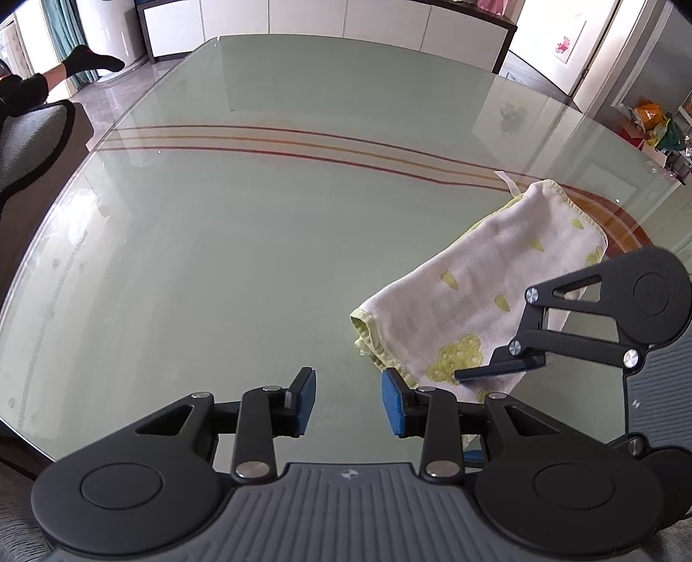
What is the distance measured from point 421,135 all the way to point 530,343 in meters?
0.307

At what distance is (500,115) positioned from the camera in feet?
1.411

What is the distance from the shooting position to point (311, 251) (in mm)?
273

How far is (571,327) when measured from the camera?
271mm

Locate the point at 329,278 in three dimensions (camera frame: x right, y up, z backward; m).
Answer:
(-0.017, 0.019, -0.264)

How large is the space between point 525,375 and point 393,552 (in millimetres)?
252

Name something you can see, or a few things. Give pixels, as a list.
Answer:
- glass table (242, 242)
- towel (488, 277)

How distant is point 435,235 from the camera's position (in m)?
0.293

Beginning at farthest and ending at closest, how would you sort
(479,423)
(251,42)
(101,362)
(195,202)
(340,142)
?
(251,42)
(340,142)
(195,202)
(101,362)
(479,423)

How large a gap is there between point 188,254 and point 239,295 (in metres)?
0.067

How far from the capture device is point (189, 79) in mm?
401

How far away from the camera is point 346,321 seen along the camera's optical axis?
9.81 inches

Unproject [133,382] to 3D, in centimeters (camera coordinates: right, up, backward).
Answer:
(-17.0, -6.3, -20.7)

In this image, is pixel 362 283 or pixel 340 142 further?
pixel 340 142

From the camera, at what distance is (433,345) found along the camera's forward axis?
0.735ft

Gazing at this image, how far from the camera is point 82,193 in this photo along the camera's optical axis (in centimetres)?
28.2

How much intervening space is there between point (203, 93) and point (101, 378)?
41.9 cm

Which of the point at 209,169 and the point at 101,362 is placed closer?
the point at 101,362
